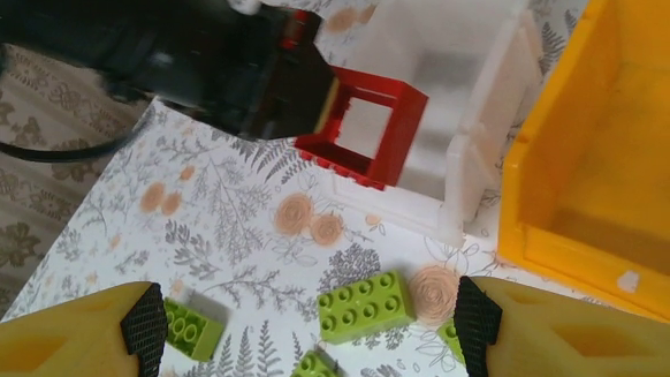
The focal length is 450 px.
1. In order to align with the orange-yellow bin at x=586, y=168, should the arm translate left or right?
right
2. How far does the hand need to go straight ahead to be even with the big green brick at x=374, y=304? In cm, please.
15.2
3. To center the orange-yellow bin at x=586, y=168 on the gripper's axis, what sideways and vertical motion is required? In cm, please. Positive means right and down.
(18.3, 7.4)
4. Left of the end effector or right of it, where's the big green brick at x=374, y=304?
right
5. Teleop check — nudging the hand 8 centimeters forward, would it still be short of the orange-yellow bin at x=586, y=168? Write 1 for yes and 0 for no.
1
